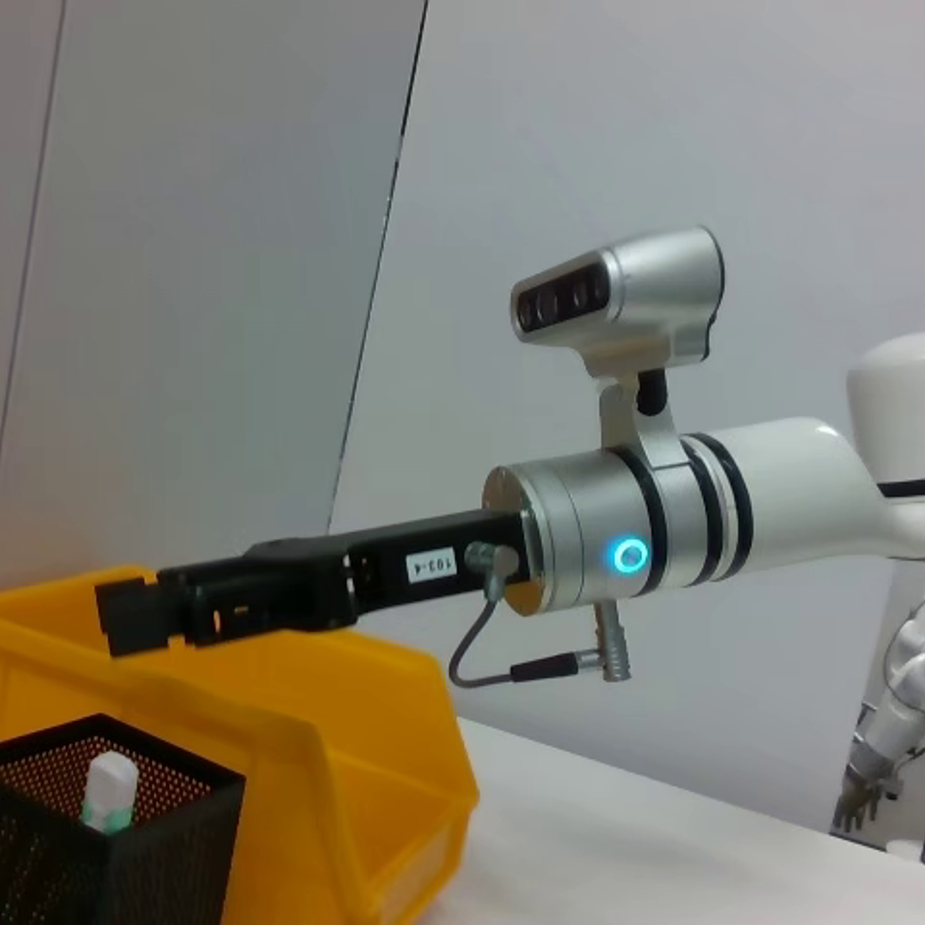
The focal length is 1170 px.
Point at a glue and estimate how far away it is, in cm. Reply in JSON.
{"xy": [112, 787], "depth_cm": 36.2}
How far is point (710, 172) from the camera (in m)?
0.814
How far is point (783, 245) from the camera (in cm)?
80.3
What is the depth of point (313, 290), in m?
0.799
